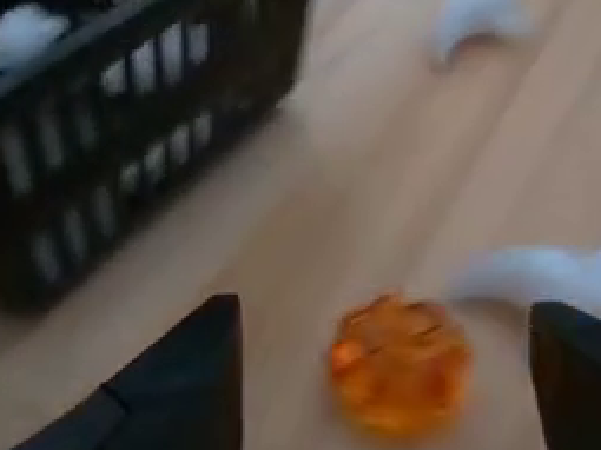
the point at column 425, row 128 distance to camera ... 18 cm.
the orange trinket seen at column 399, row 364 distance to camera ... 12 cm.
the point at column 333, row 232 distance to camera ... 16 cm.
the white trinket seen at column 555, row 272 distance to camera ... 14 cm.
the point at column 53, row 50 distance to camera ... 11 cm.
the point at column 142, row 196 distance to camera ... 15 cm.
